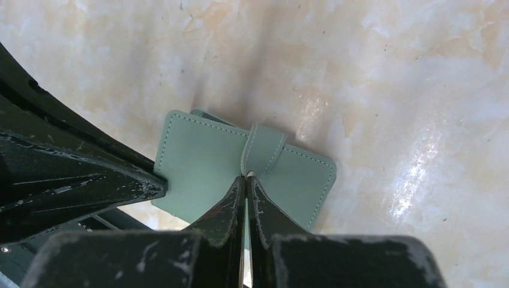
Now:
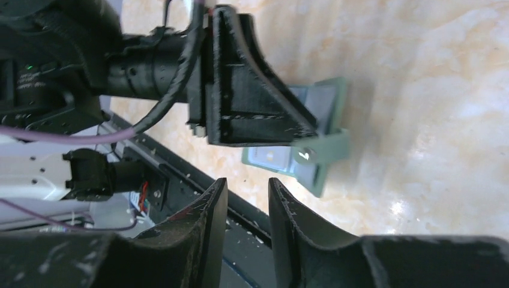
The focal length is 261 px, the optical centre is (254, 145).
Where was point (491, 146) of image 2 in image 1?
out of view
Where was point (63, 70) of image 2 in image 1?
moved
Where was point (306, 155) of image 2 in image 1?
moved
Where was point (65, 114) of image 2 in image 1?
moved
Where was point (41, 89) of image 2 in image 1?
moved
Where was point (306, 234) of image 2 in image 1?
on the gripper
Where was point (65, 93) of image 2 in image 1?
moved
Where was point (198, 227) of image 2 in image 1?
on the gripper
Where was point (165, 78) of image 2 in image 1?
out of view
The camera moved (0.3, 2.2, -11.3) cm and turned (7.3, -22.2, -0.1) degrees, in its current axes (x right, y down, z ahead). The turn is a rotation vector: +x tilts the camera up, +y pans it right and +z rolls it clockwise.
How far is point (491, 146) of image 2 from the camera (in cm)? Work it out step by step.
Same point in image 1: out of view, so can't triangulate
Estimated depth: about 18.4 cm
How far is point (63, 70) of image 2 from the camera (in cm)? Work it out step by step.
Same point in image 1: it moved, so can't triangulate
Estimated depth: about 18.7 cm
